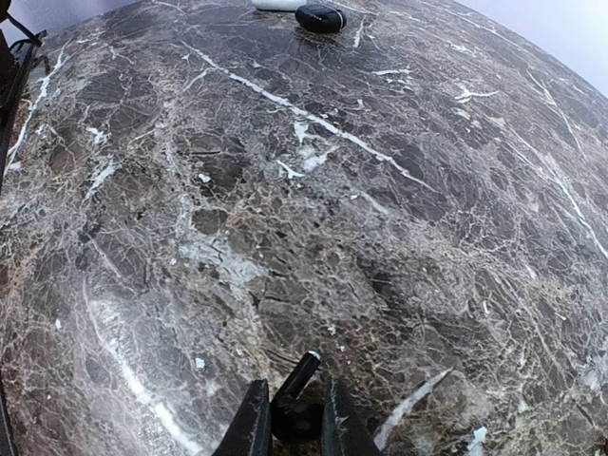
pixel (111, 59) distance from viewpoint ... 26.4 cm
camera range to pixel (369, 101) ... 21.6 cm
3D dist pixel (111, 59) to pixel (55, 369) ... 29.4 cm
real distance pixel (542, 220) to pixel (62, 402) ... 26.7 cm
pixel (369, 101)–pixel (270, 271) distance ... 14.8 cm
pixel (542, 220)/pixel (129, 377) closer to camera ... pixel (129, 377)
